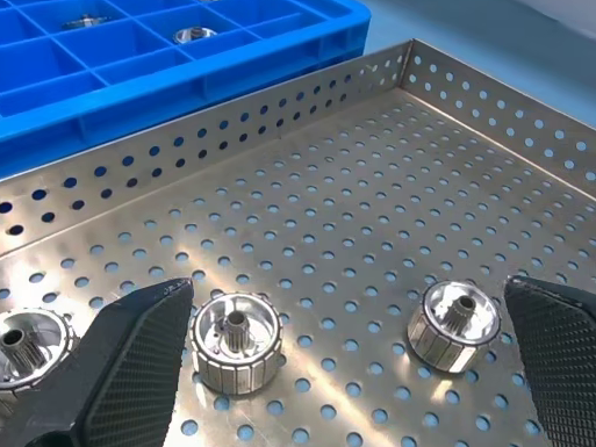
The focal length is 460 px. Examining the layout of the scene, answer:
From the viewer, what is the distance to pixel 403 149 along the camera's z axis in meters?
0.346

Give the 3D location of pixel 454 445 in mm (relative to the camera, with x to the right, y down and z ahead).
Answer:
(67, 95, 190)

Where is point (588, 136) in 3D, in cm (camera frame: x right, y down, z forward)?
(20.1, -6.0, 31.7)

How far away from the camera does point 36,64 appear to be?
1.023 feet

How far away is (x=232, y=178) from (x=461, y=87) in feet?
0.665

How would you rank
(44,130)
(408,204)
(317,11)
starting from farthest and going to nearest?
1. (317,11)
2. (408,204)
3. (44,130)

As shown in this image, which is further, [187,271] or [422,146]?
[422,146]

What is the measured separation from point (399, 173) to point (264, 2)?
7.93 inches

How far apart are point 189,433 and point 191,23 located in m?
0.316

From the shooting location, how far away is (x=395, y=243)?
0.276m

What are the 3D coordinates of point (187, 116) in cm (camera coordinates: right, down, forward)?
(-6.5, -6.3, 27.1)

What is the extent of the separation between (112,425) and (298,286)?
0.606ft

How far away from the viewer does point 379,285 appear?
0.824 feet

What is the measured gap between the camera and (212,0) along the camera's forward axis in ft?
1.245

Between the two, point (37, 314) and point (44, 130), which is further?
point (44, 130)

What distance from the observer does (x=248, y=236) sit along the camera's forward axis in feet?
0.874

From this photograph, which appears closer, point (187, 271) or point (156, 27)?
point (187, 271)

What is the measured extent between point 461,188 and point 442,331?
150 millimetres

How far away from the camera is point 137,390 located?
0.229 ft

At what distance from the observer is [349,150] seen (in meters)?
0.338

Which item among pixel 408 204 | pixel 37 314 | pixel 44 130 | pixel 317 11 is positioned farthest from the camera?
pixel 317 11

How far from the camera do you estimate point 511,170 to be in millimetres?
343

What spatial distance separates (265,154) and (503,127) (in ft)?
0.616
